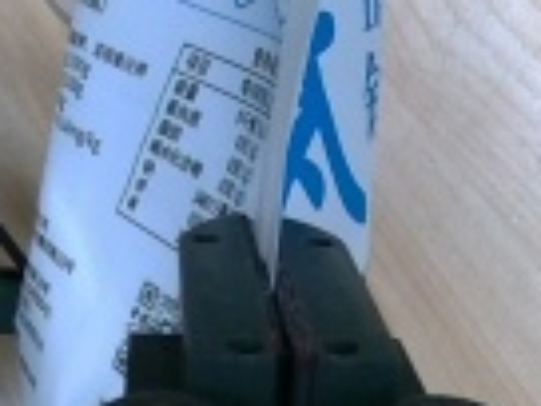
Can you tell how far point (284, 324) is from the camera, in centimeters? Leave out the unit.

9.0

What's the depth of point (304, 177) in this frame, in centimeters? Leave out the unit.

12.6

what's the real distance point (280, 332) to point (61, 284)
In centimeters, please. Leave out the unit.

7.1

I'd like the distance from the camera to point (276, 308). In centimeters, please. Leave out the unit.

9.3

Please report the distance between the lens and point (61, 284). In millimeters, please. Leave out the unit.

149

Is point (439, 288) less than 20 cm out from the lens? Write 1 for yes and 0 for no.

0

